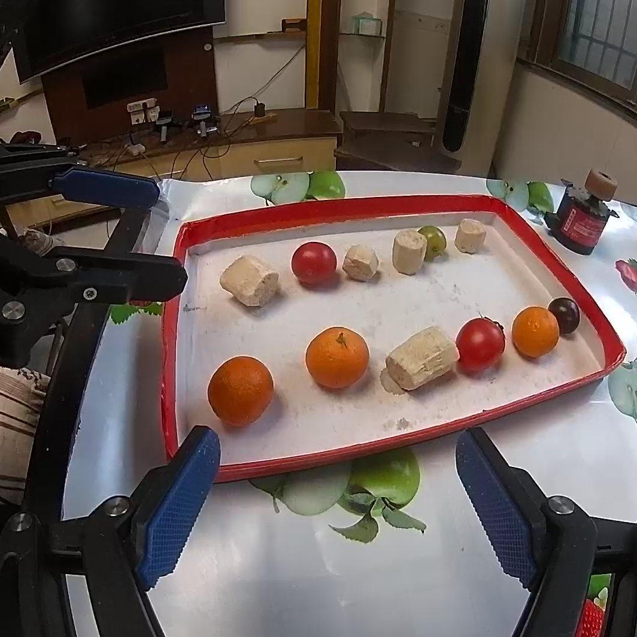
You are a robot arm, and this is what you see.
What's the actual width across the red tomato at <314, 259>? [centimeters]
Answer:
roughly 3.2 cm
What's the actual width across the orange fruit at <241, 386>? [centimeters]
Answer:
roughly 3.5 cm
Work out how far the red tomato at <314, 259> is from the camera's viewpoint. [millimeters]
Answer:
About 252 mm.
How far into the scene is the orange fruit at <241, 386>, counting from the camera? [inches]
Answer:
The depth is 6.9 in.
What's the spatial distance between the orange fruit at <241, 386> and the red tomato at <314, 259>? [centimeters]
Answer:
Close to 11.3 cm.
